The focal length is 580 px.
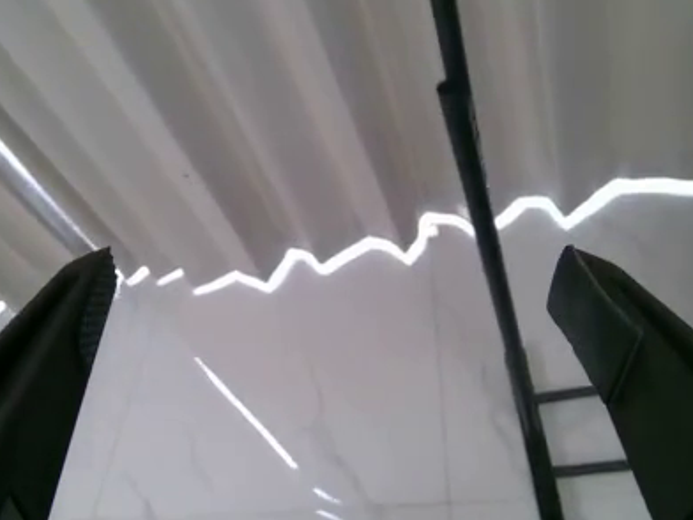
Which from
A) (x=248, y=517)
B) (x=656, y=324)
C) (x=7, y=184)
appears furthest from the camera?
(x=7, y=184)

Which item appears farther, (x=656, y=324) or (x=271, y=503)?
(x=271, y=503)

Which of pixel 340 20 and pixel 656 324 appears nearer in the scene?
pixel 656 324

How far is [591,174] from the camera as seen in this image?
1.391m

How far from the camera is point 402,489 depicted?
40.12 inches

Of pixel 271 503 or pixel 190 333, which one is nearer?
pixel 271 503

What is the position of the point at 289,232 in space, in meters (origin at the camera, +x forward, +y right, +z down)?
(1.560, -0.159, -0.072)

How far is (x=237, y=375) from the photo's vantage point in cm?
129.9

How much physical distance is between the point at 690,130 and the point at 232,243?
1.100m

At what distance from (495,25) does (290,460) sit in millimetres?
961

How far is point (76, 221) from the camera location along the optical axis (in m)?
1.498

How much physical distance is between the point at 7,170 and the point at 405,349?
105.3 cm

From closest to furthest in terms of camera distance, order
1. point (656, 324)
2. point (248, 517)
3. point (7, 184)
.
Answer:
1. point (656, 324)
2. point (248, 517)
3. point (7, 184)

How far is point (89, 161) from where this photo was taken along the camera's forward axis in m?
1.352

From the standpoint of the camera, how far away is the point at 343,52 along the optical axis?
119.5cm

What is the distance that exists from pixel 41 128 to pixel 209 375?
0.693 meters

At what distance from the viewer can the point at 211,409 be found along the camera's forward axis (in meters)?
1.251

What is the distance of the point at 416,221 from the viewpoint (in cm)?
149.3

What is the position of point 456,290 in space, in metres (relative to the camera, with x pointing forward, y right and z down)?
(1.300, 0.240, 0.070)

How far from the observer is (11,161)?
1.328 metres

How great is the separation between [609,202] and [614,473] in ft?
2.051

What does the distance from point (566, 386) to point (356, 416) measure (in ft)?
1.292

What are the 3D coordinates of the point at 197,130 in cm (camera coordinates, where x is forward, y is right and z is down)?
(130.8, -34.5, -29.8)
